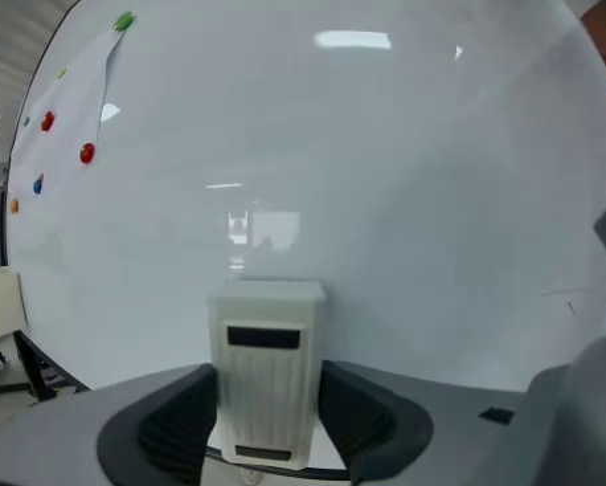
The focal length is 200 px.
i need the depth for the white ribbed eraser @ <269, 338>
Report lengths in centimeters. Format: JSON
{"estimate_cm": 7.8}

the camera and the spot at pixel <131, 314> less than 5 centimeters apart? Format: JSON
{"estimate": false}

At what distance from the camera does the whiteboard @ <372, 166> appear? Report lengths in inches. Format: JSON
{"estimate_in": 4.6}

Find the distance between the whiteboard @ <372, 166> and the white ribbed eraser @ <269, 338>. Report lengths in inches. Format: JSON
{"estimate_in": 4.4}

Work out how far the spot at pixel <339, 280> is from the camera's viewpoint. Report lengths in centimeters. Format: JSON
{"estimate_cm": 12.0}

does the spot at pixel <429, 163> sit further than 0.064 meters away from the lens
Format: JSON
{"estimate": true}

